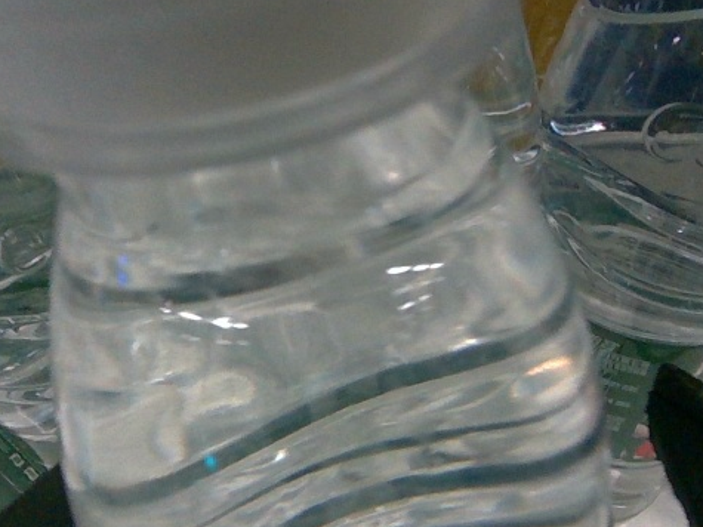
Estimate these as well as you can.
Which is closer: pixel column 629, row 347, pixel column 691, row 393? pixel column 691, row 393
Where along the depth axis is pixel column 672, row 430, counting from the camera in meters? A rough figure will do. 0.09 meters
What distance separates pixel column 640, row 373 from the camera in meters? A rough figure will do. 0.13 meters
If I'm looking through this camera, how far away is pixel column 696, row 523 in meters? A rough figure will do. 0.09 meters
